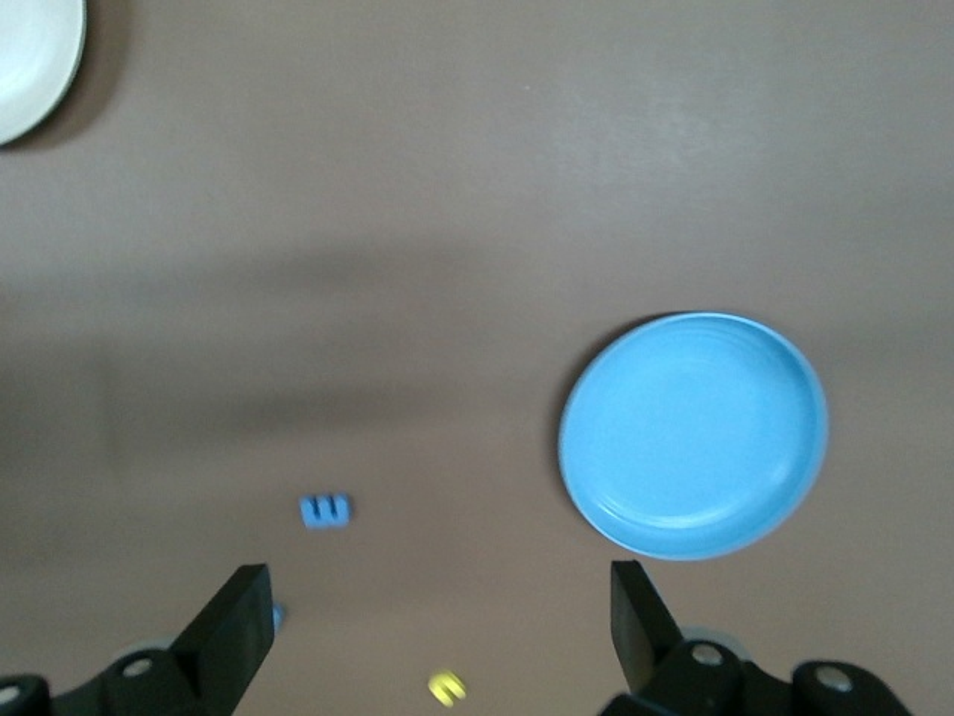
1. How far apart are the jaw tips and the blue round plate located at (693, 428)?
33.4 centimetres
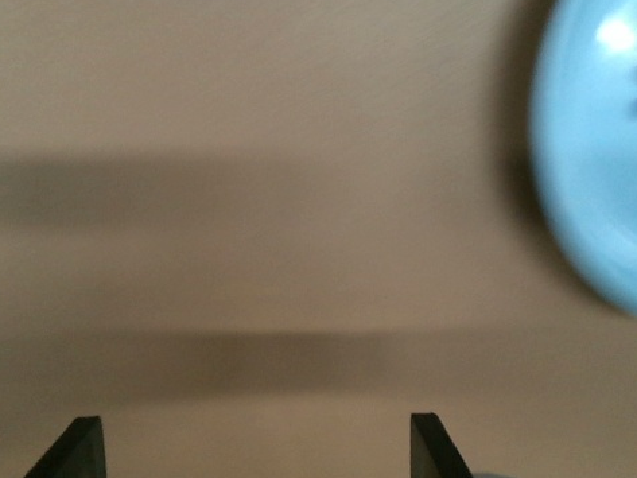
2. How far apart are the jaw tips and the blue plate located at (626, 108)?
18.7 centimetres
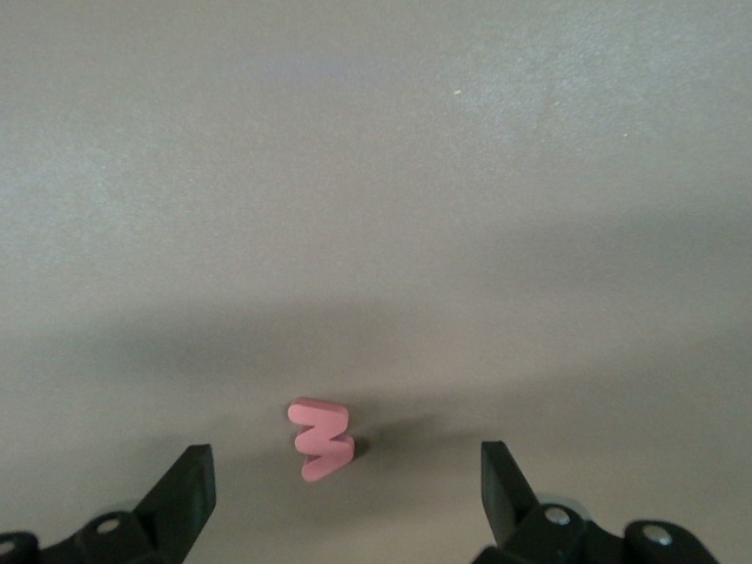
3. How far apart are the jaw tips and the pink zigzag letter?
3.3 centimetres
